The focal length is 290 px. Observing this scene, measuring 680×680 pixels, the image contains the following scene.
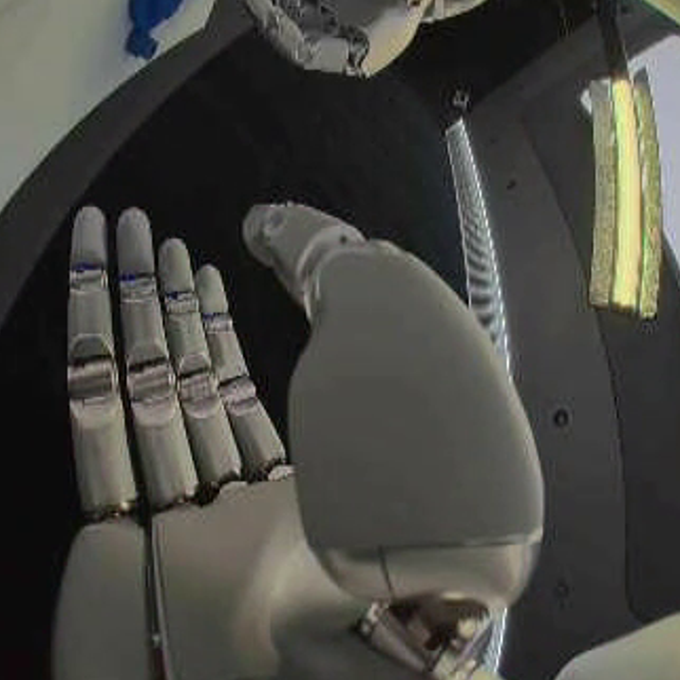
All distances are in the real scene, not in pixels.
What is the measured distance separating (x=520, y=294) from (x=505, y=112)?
5.175 feet

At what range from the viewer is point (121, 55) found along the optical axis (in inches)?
5.35

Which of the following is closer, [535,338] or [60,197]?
[60,197]

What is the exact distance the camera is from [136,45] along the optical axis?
13.5cm

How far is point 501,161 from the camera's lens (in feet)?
6.935

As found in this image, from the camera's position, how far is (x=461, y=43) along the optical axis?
212.7 cm

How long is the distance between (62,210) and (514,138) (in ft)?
9.583

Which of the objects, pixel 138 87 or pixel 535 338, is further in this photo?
pixel 535 338

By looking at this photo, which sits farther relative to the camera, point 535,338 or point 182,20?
point 535,338

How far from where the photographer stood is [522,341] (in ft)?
5.347

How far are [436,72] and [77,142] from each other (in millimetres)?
3322

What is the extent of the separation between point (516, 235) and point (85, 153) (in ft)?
7.696

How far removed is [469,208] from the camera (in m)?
2.330

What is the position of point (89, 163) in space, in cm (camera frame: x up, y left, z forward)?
(14.6, 25.8, 19.6)

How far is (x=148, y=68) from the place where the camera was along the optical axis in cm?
20.7

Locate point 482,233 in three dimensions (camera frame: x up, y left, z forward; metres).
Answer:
(0.675, -1.194, 2.141)

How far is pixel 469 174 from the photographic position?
2412 millimetres

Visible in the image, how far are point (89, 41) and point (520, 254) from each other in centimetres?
226.0

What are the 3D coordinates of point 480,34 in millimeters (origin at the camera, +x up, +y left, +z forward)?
(2359, -1516, 2011)

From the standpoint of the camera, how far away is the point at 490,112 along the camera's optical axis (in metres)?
2.319

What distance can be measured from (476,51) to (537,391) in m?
2.642
